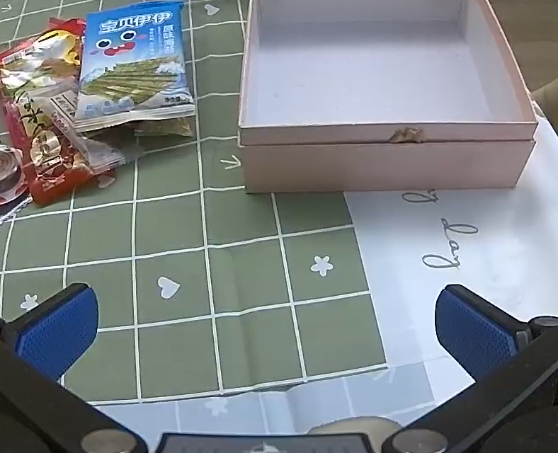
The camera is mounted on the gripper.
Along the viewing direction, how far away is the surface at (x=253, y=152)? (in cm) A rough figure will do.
Roughly 34 cm.
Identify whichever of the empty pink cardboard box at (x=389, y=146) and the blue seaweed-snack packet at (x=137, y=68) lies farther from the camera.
The blue seaweed-snack packet.
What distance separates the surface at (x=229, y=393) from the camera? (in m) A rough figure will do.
Roughly 0.30 m.
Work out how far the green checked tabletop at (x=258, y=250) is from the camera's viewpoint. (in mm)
Roughly 349 mm.
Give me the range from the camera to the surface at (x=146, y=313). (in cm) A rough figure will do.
Roughly 33 cm.
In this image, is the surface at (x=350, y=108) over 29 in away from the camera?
No.
